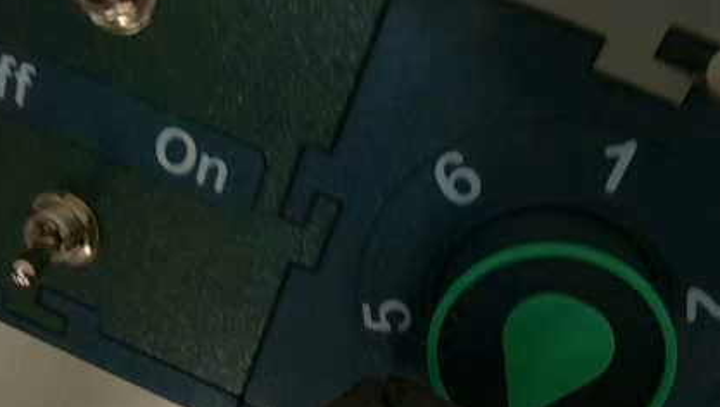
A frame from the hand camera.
<question>What's the camera's distance to the dark teal dial panel seen at (392, 156) (mm)? Digits only.</question>
<answer>141</answer>
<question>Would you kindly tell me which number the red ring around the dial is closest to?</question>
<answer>The ring around the dial is actually green, not red, and it runs past several numbers.</answer>
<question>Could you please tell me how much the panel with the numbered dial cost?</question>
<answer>I'm sorry, but I can't tell its price from a photo.</answer>
<question>farther from camera: the knob seen at (556, 347) or the surface at (42, 178)?</question>
<answer>surface at (42, 178)</answer>
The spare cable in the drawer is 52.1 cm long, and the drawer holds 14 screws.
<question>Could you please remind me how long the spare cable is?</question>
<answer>It's 52.1 cm long.</answer>
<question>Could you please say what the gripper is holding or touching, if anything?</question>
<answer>I can't see the gripper clearly holding or touching anything in this photo.</answer>
